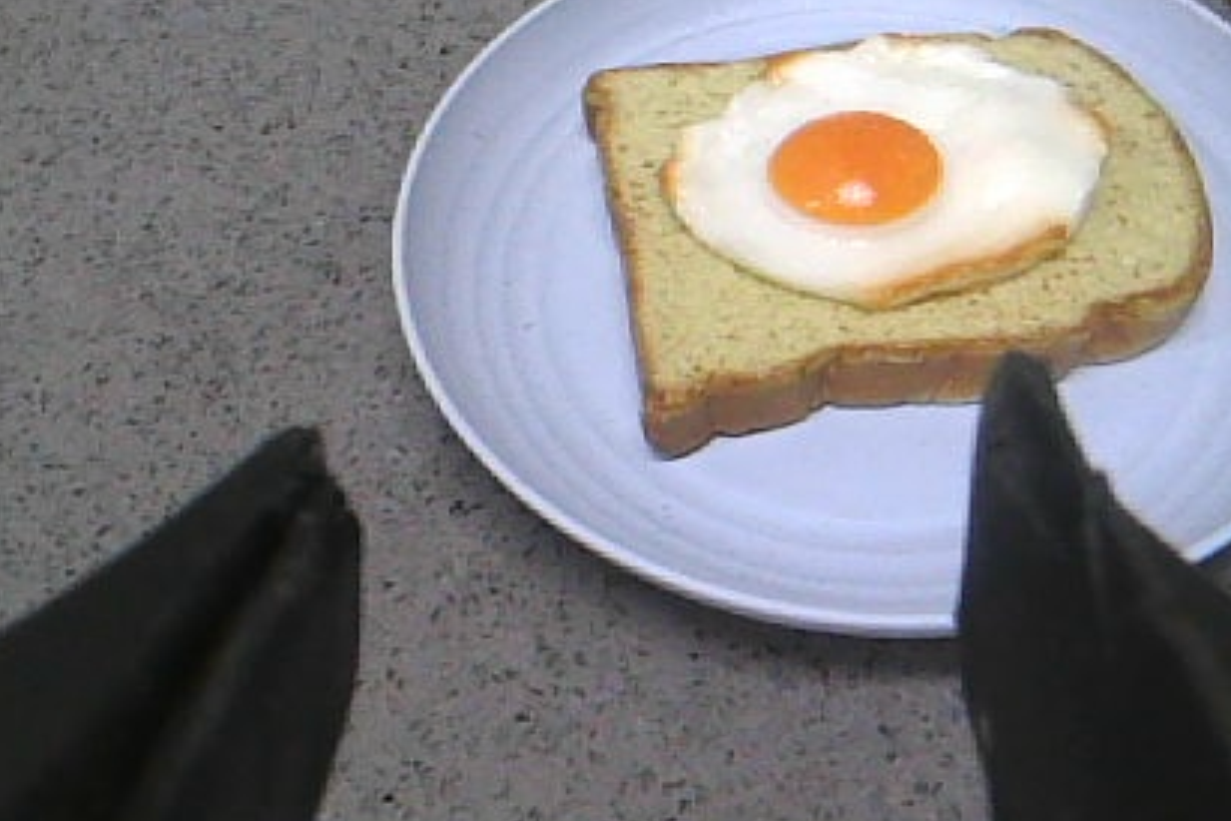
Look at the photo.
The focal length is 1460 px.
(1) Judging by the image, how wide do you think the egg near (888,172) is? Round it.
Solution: 0.10 meters
